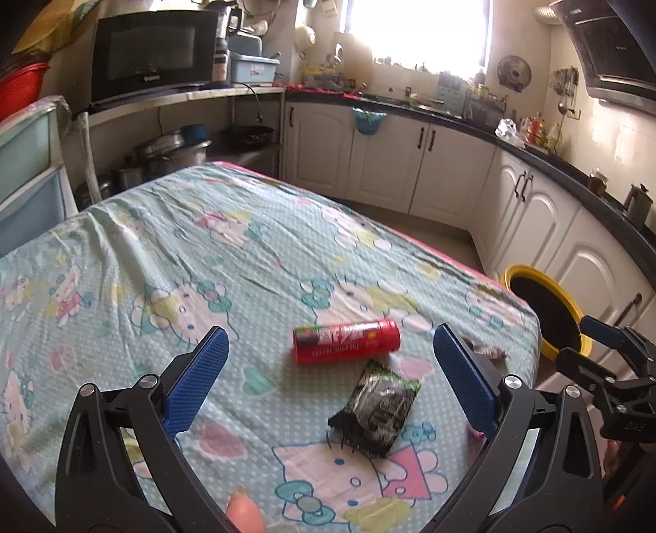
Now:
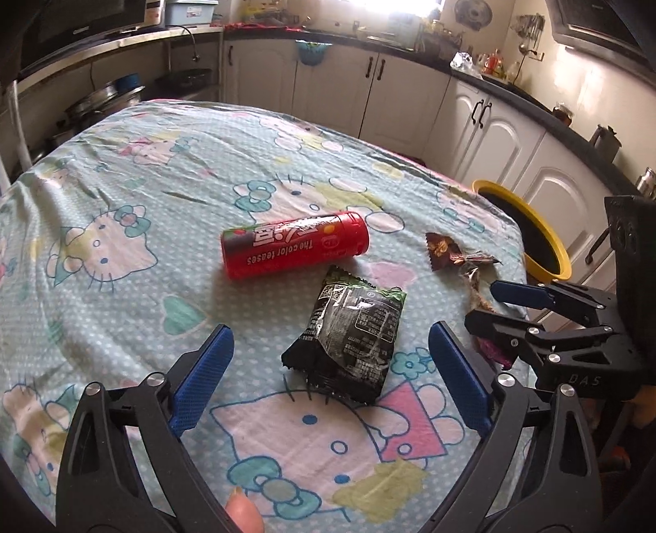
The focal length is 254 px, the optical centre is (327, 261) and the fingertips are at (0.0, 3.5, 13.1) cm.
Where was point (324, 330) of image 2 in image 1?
[359, 407]
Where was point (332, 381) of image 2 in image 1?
[359, 439]
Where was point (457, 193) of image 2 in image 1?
[485, 290]
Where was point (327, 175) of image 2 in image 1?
[376, 277]
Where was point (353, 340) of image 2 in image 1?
[377, 415]
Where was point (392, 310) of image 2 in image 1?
[407, 397]
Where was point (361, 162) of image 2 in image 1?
[406, 262]
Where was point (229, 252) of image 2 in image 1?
[299, 346]
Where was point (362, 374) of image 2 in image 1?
[379, 437]
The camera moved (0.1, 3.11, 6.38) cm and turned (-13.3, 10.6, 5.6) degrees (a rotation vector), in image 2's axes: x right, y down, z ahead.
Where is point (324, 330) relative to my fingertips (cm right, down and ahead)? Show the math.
In image 1: (359, 407)
Lens distortion: too large to triangulate
Depth by eye ~ 12.0 cm
Right of the camera ~ -0.2 cm
Down from the camera ~ 3.4 cm
Offset = (right, down, depth) - fingertips = (-0.2, 3.4, 12.0) - (0.0, 3.5, 13.1) = (-0.2, -0.1, -1.1) cm
Between the fingers? yes
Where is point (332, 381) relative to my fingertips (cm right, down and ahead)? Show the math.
In image 1: (359, 439)
Lens distortion: too large to triangulate
Depth by eye ~ 11.3 cm
Right of the camera ~ 0.2 cm
Down from the camera ~ 5.9 cm
Offset = (right, down, depth) - fingertips = (0.2, 5.9, 11.3) - (0.0, 3.5, 13.1) = (0.2, 2.4, -1.8) cm
Between the fingers? no
